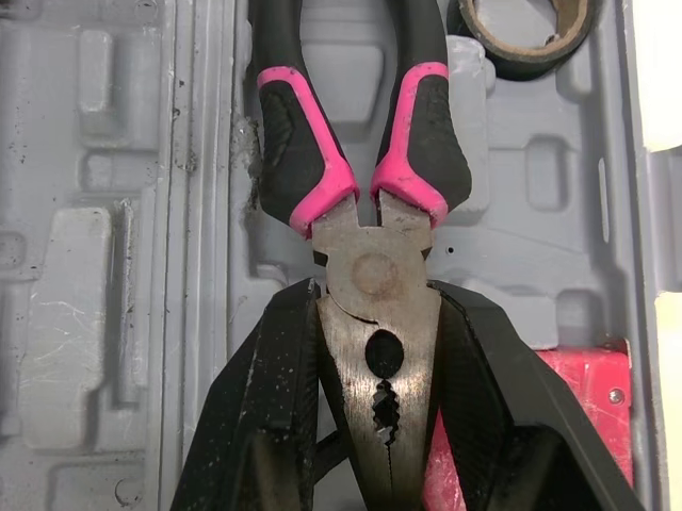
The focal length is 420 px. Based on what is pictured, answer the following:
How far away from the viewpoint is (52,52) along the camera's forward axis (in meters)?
0.12

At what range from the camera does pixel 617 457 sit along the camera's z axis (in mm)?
108

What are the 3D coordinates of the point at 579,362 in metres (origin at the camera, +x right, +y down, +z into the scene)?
(0.064, 0.028, 0.111)

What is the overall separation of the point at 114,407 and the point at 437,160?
4.00 inches

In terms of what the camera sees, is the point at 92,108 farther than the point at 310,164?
Yes

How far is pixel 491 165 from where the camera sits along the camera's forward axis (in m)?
0.12

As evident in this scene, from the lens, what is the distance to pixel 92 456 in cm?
11.2

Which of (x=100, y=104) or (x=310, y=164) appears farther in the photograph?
(x=100, y=104)

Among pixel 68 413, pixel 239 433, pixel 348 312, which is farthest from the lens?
pixel 68 413

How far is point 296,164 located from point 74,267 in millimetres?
65

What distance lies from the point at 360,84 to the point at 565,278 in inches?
3.33

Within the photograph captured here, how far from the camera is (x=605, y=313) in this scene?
0.398 ft

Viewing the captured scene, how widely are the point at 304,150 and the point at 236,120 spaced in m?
0.04

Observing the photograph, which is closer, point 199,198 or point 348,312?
point 348,312

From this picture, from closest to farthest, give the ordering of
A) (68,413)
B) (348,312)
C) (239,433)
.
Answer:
(239,433) < (348,312) < (68,413)

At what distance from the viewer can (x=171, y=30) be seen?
11.2 centimetres

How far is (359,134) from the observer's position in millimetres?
127

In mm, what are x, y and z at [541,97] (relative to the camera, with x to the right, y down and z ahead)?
(62, -50, 128)

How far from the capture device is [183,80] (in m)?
0.11

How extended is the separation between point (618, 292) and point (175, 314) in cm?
12.3

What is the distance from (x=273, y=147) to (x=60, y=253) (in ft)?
0.21

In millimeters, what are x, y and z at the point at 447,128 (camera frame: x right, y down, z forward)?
(25, -30, 97)

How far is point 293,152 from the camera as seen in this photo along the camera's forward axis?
9.3 cm
